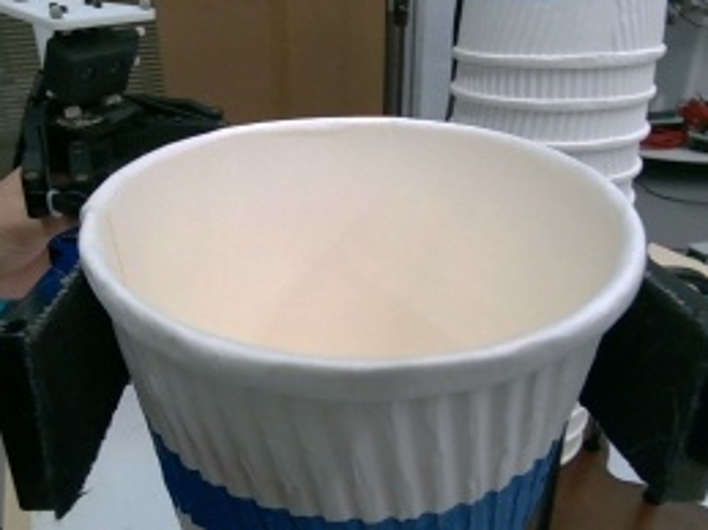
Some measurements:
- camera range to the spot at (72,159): 28.1 cm
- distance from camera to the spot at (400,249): 13.0 cm
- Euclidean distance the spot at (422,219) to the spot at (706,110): 307.7 cm
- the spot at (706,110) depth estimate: 273.8 cm
